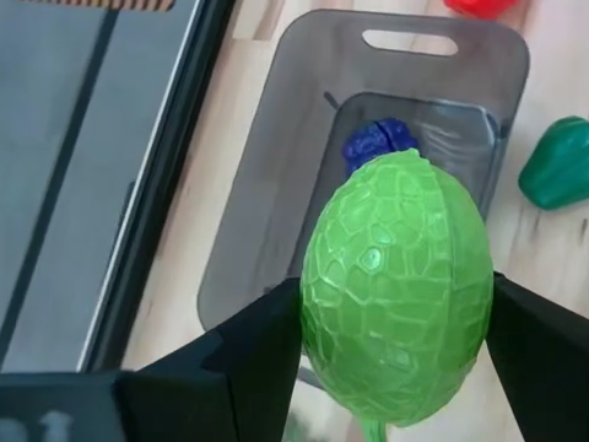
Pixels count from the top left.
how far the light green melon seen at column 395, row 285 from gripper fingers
3.0 cm.

